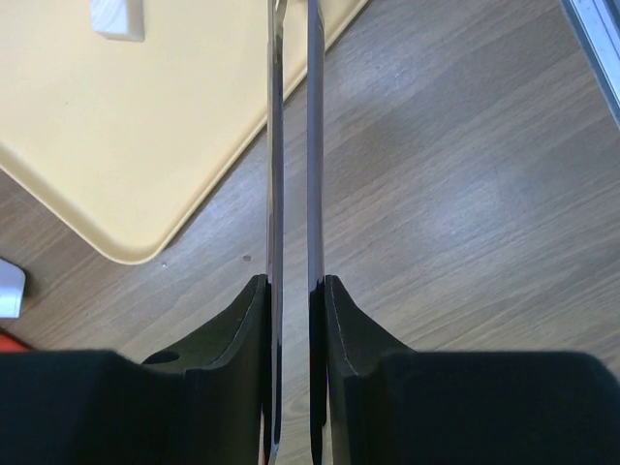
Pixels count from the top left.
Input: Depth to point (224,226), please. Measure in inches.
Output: 11 in
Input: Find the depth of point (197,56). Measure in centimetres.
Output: 24 cm
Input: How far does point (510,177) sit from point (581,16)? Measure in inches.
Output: 4 in
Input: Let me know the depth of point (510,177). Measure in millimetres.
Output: 238 mm
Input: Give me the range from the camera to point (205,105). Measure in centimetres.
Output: 25 cm
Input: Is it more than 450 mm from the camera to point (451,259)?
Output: no
